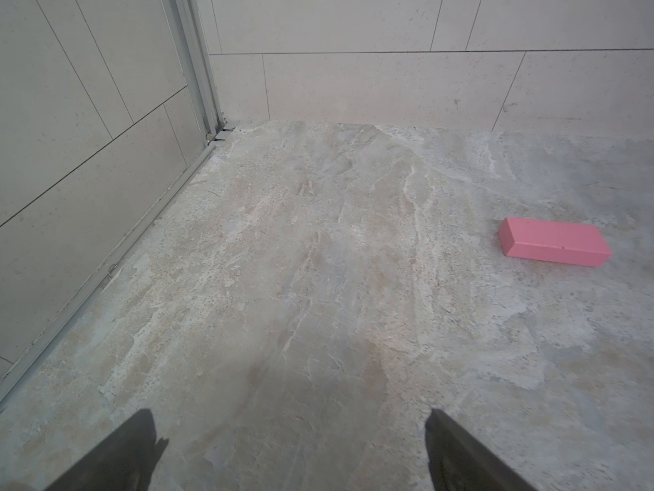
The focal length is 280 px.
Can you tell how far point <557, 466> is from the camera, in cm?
Somewhere near 15.0 cm.
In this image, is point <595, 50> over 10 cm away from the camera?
yes
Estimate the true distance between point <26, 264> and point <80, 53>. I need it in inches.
Roughly 7.2 in.
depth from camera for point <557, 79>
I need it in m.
Close to 0.346 m.
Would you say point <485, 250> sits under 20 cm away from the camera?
no
